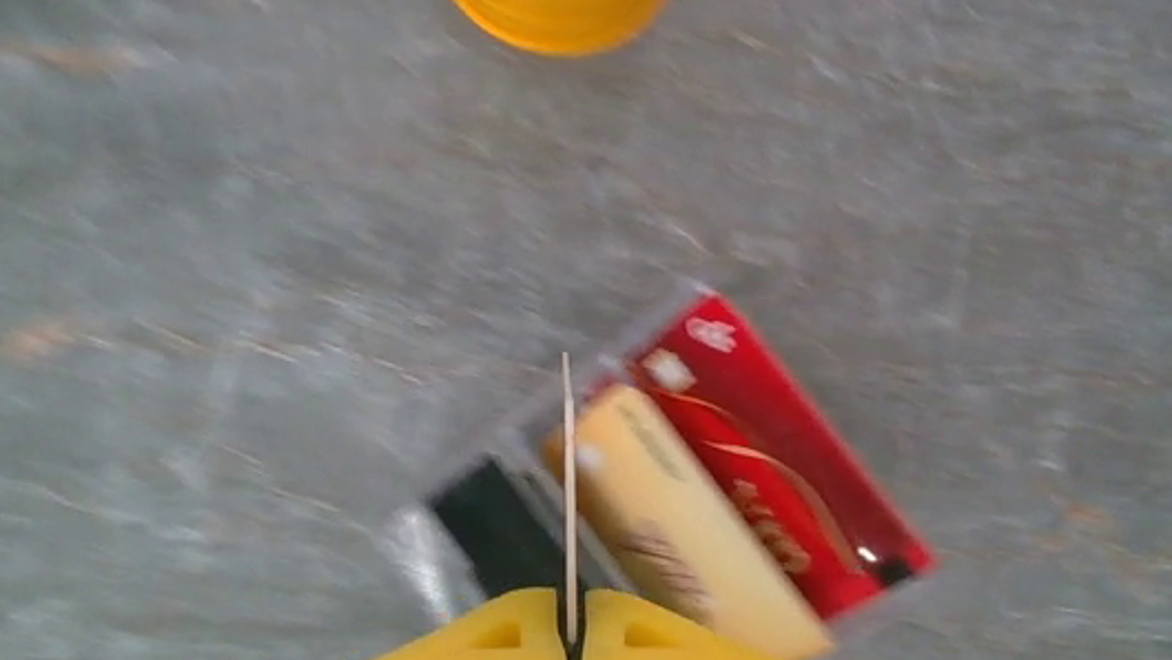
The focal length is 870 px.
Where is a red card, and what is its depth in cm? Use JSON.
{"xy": [732, 399], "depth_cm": 24.1}
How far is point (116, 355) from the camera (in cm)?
28.1
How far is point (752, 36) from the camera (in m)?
0.339
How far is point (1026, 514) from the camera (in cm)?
30.5
